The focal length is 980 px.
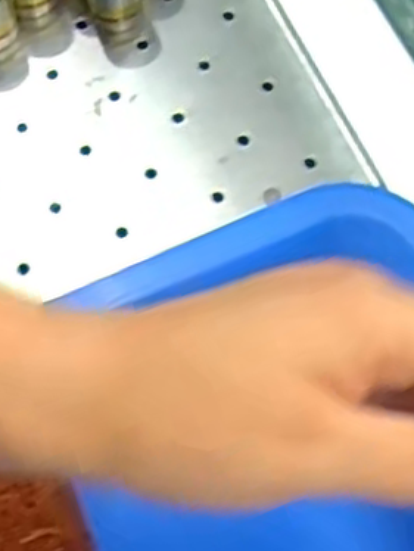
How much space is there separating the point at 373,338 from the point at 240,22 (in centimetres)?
22.3

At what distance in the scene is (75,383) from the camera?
219mm

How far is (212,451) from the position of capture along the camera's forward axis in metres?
0.209

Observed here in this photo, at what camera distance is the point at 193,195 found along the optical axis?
0.375m

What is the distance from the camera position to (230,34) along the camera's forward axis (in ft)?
1.322

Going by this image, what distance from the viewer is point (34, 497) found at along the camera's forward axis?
0.996ft

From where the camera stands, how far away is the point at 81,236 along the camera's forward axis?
37.4 centimetres

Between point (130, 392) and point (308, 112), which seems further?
point (308, 112)

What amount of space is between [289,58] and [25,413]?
0.740 ft

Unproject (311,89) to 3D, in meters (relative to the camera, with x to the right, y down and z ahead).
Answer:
(0.041, -0.074, 0.387)

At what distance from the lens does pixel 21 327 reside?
227 millimetres

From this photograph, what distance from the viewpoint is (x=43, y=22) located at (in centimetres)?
40.9

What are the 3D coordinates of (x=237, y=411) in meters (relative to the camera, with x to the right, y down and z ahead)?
(0.007, 0.029, 0.208)

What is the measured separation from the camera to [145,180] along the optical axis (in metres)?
0.377

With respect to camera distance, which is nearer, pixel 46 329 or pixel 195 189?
pixel 46 329

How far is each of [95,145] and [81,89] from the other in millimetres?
25

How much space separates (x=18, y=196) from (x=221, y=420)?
19.1 centimetres

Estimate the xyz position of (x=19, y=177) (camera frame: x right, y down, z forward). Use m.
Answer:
(-0.072, -0.038, 0.376)

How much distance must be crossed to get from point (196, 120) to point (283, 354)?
7.61 inches

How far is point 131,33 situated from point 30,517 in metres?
0.206

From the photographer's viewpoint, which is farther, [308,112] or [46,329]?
[308,112]
